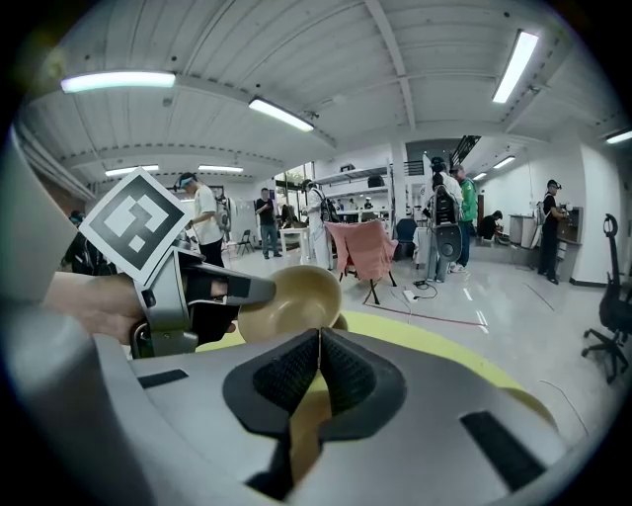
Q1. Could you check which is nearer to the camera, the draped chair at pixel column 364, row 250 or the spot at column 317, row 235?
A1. draped chair at pixel column 364, row 250

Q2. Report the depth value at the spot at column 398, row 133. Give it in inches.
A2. 99.3

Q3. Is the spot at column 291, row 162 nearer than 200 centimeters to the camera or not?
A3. No

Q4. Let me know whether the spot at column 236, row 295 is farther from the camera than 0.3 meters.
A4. No

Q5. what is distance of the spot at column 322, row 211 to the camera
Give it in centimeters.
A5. 224.3

